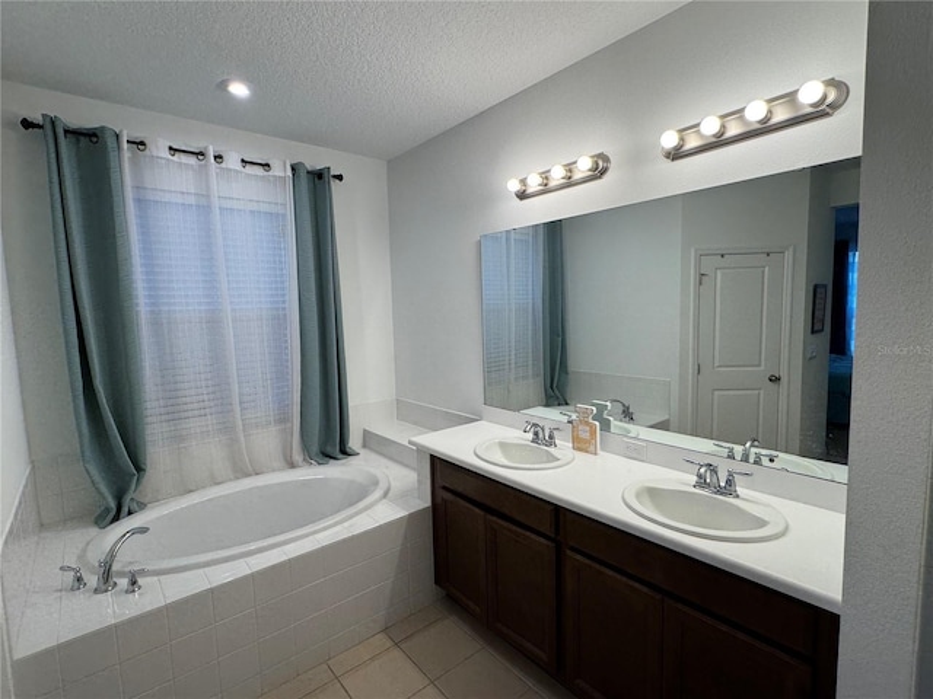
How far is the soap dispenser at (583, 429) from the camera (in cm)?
202.0
